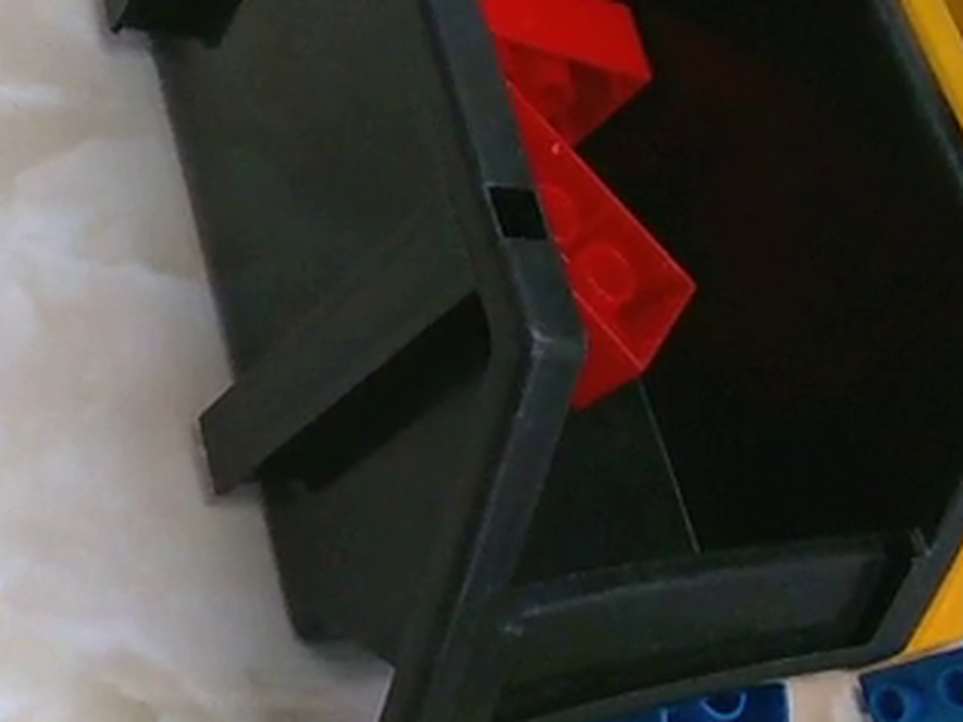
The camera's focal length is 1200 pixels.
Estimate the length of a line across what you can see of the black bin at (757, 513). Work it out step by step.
Actual size ≈ 12.7 cm
Opposite edges: (212, 281), (946, 102)
Size in the image = √((946 − 212)² + (281 − 102)²) = 756 px
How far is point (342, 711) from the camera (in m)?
0.19
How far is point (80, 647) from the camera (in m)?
0.18
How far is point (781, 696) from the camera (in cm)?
21.5
